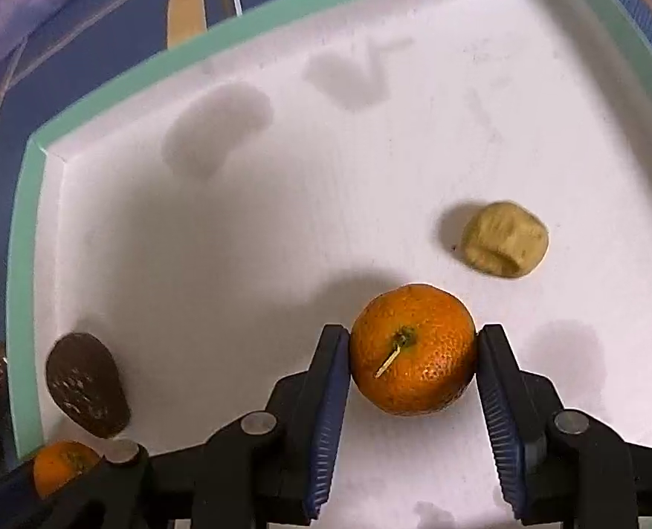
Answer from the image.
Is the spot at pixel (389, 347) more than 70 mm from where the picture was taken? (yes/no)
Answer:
Yes.
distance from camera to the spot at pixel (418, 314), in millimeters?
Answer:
115 mm.
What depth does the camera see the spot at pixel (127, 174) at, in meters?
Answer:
0.212 m.
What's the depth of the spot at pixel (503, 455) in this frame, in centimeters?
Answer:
8.0 cm.
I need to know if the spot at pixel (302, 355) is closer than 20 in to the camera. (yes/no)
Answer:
Yes.
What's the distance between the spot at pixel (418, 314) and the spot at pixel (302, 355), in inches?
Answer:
2.2 in.
